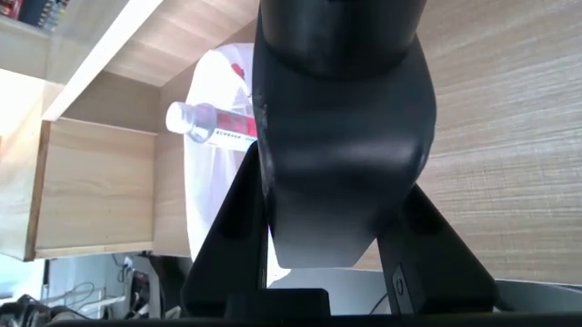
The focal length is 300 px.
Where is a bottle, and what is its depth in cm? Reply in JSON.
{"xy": [221, 128], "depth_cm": 39.8}
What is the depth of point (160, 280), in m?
1.714
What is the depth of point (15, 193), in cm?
69.9
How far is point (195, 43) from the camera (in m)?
0.667
